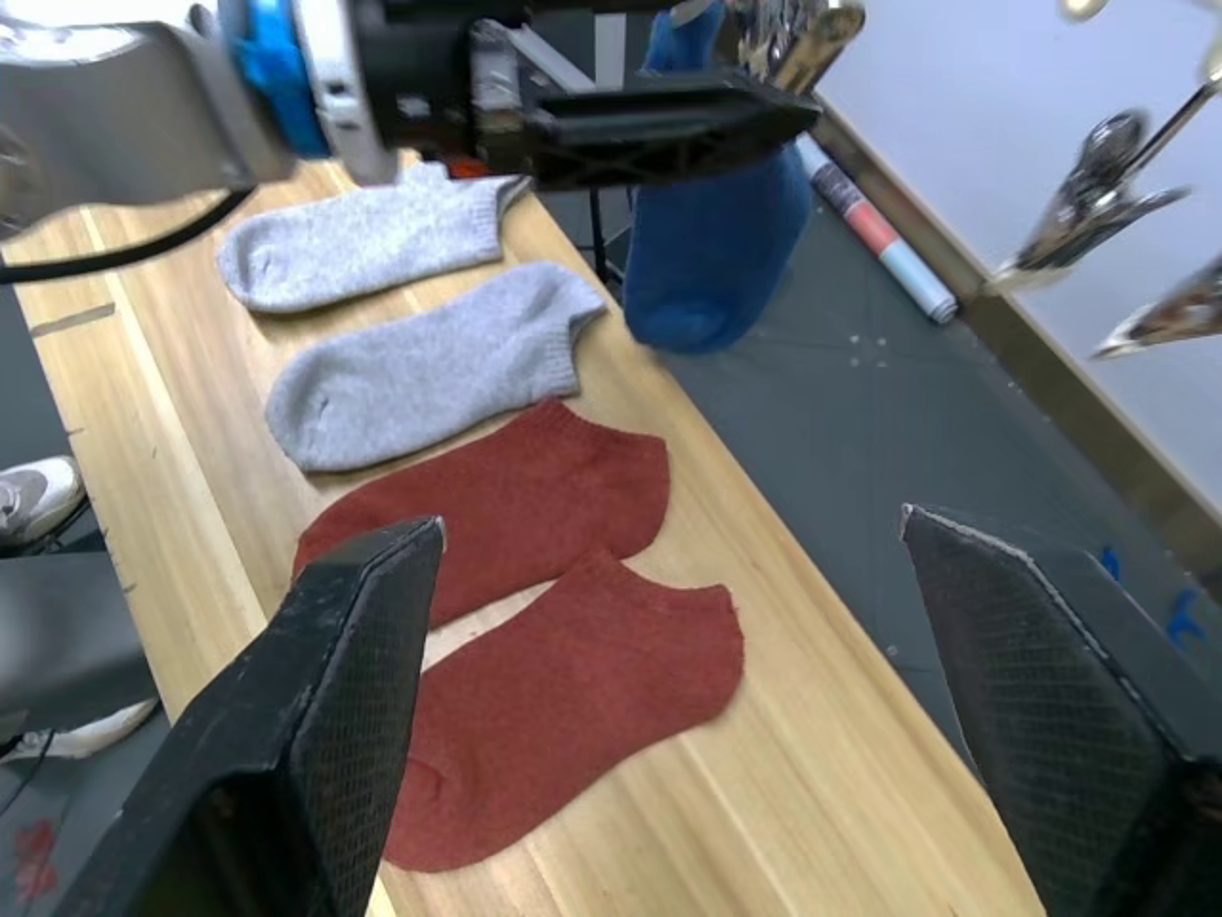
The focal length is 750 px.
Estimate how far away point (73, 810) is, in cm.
85.4
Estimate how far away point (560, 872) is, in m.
0.315
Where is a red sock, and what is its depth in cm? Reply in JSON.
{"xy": [558, 486], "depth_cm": 38.6}
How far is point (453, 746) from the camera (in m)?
0.325
